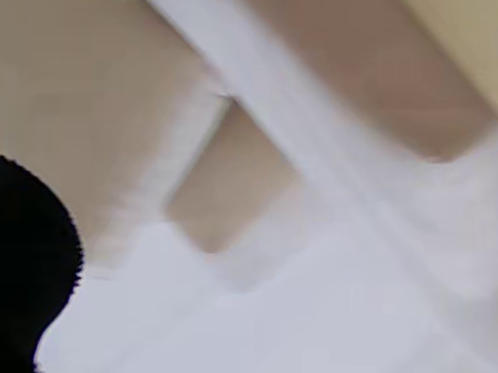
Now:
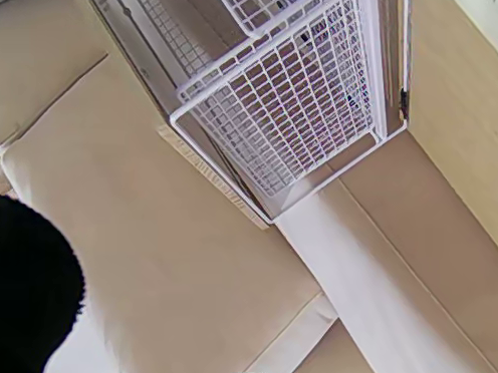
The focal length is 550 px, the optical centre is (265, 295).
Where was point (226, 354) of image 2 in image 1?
[116, 156]
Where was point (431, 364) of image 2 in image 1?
[336, 131]
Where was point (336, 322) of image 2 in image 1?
[232, 99]
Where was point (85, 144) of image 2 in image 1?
out of view
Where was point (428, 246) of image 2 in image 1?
out of view
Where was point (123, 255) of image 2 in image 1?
out of view
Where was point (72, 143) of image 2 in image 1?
out of view
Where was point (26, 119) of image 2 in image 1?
out of view
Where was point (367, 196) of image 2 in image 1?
out of view
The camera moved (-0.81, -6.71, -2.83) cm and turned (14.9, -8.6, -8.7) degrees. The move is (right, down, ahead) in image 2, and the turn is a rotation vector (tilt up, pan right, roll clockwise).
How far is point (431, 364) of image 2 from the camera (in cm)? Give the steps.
In image 1: (336, 131)
Lens distortion: small
Corrected for the turn = (336, 131) rotated by (-14.9, 8.6, 8.7) degrees = (431, 294)
Parallax in y = 294 − 364 = -70 px
Pixels from centre = 294 − 295 = -1 px
Depth = (focal length × move down − pixels from centre × move ahead) ÷ parallax = (550 × (-6.71) − (-1) × (-2.83)) ÷ (-70) = (-3690.5 − 2.83) ÷ (-70) = -3693.33 ÷ (-70) = 52.8 cm
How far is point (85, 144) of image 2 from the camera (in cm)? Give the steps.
In image 1: out of view, so can't triangulate
Depth by eye ≈ 59.5 cm
